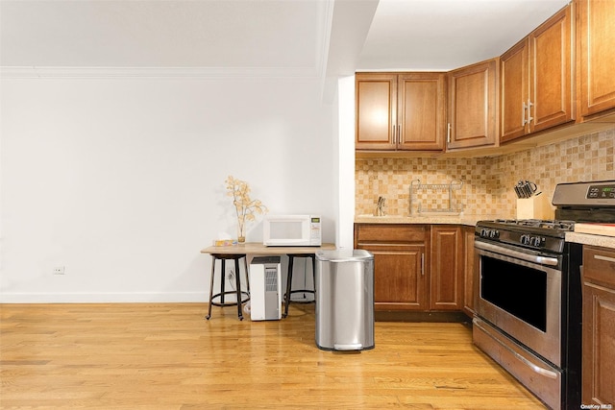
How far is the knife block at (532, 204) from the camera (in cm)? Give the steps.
Endpoints: (516, 207), (553, 207)
Physical size: about 27.4 cm
Size in pixels = 553 - 516 = 37 px
Focal length: about 390 px
Depth = focal length * physical size / size in pixels = 390 * 27.4 / 37 = 288.8 cm
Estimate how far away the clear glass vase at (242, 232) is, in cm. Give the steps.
Endpoints: (242, 219), (241, 242)
Physical size: about 23.0 cm
Size in pixels = sqrt((242 - 241)^2 + (242 - 219)^2) = 23 px
Depth = focal length * physical size / size in pixels = 390 * 23.0 / 23 = 390.0 cm
